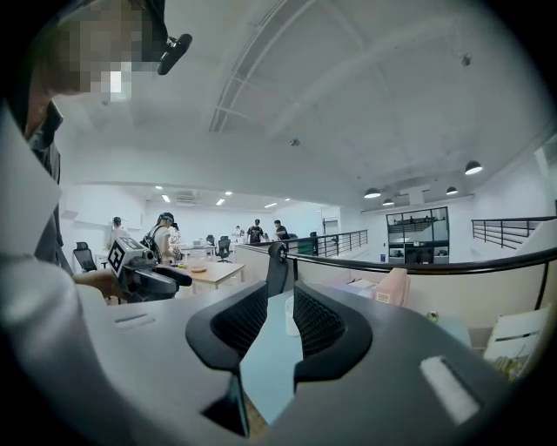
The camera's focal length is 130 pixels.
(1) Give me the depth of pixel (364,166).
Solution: It's roughly 390 centimetres from the lens.
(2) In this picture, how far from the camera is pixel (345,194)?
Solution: Somewhere near 475 centimetres.
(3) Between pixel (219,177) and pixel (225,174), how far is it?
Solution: That's roughly 15 centimetres.
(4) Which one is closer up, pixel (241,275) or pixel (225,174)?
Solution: It looks like pixel (241,275) is nearer.
